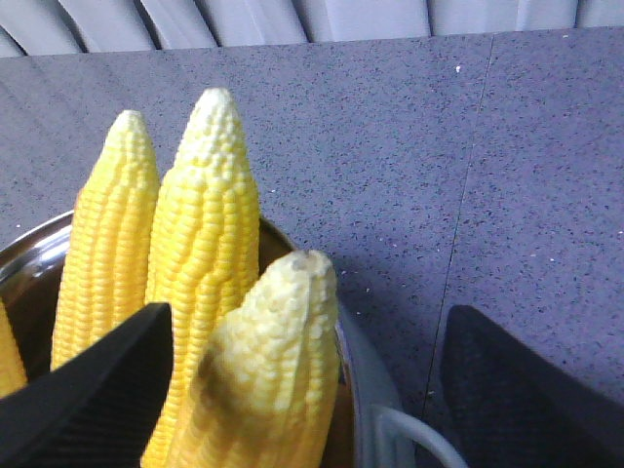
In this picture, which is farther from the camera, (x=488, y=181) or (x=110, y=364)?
(x=488, y=181)

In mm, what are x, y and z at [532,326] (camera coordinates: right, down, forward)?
(135, 65, 298)

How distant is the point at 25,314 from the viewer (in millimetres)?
258

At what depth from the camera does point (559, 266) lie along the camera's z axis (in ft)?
1.03

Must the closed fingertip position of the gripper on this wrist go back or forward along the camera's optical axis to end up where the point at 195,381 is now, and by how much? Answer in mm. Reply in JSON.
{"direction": "forward", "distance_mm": 19}

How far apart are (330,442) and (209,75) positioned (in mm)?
482

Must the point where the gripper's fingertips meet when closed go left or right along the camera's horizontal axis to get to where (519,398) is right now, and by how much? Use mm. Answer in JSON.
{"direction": "right", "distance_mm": 35}

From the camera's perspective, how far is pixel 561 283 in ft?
1.01

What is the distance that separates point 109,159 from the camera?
21.9 cm

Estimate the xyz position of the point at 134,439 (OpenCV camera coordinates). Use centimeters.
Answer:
(-3.5, 4.3, 9.5)

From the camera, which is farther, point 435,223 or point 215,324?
point 435,223

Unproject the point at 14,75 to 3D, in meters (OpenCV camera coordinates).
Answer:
(-0.426, -0.206, 0.695)

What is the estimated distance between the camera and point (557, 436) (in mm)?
71

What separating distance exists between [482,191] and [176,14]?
425 mm

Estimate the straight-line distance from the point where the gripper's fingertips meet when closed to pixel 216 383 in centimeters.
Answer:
3.3

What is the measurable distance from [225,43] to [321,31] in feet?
0.42

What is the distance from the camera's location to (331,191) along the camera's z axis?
406 millimetres

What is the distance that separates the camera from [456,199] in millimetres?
367

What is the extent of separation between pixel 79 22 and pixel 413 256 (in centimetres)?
58.2

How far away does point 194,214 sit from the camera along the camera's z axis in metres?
0.18

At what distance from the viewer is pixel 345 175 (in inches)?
16.20

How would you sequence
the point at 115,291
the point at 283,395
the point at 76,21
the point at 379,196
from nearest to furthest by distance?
the point at 283,395
the point at 115,291
the point at 379,196
the point at 76,21

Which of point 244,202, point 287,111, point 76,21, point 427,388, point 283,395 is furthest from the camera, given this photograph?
point 76,21

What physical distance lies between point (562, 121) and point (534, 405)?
360 mm

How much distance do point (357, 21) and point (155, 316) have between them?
0.47 meters

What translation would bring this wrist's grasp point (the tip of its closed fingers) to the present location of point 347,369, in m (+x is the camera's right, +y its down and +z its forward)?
(0.012, 0.021, 0.046)
